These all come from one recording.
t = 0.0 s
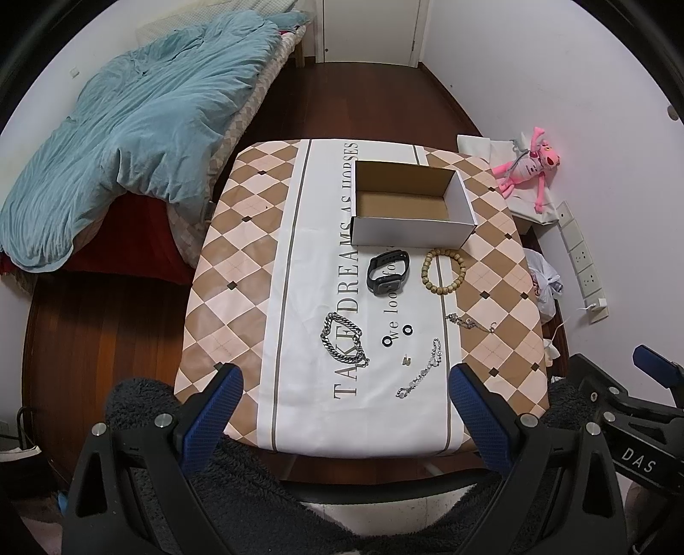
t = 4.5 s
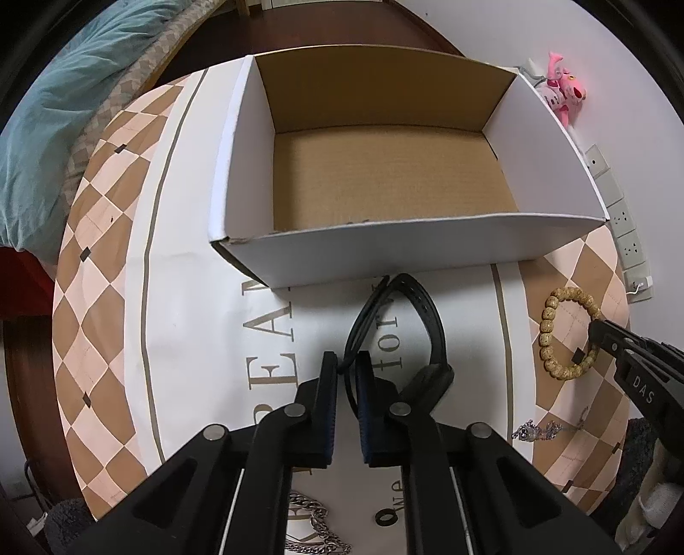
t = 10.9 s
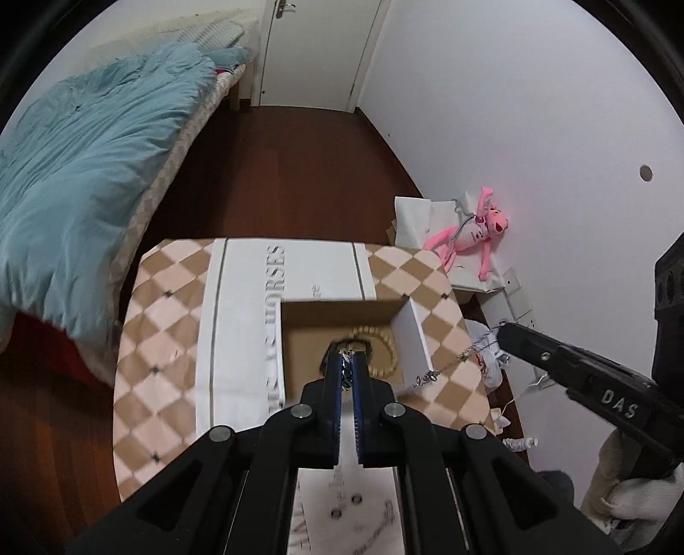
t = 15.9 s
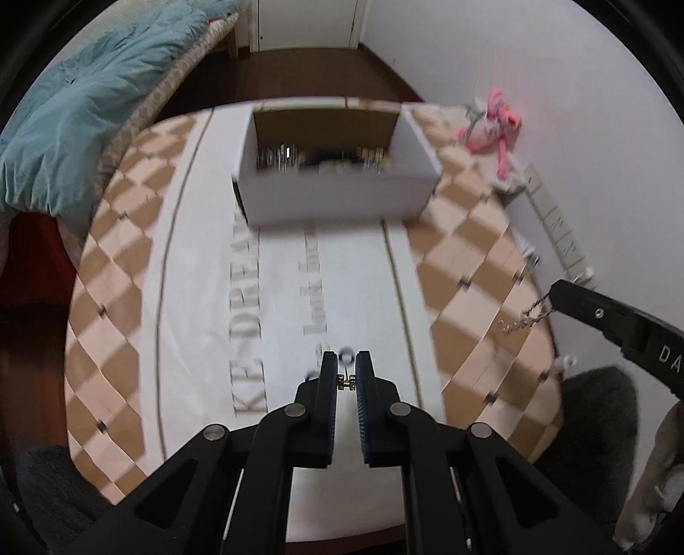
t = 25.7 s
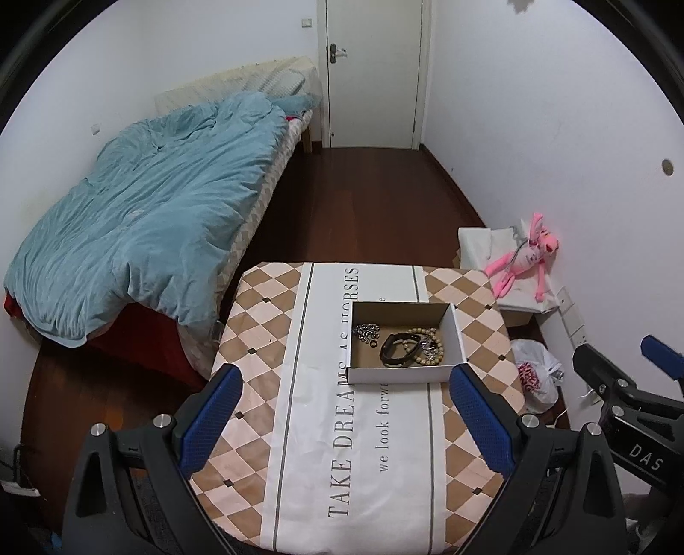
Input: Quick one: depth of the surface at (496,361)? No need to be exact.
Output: Looks like 42 centimeters.
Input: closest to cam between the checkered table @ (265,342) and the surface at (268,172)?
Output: The checkered table @ (265,342) sits closer.
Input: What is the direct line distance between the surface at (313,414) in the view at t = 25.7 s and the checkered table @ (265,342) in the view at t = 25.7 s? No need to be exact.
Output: About 16 centimeters.
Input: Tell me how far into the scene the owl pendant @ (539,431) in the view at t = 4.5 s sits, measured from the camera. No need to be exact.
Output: 12 centimeters.
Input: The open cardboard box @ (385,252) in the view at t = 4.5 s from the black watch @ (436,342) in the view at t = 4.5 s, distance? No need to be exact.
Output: roughly 6 centimeters
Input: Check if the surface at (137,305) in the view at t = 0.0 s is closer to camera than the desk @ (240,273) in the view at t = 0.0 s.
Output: No.
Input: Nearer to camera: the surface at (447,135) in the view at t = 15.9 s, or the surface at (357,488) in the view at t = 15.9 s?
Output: The closer one is the surface at (357,488) in the view at t = 15.9 s.
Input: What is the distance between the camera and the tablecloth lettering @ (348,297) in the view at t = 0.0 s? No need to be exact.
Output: Maybe 36 centimeters.
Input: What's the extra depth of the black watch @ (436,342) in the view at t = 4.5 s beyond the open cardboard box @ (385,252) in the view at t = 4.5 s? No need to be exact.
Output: The gap is 3 centimeters.
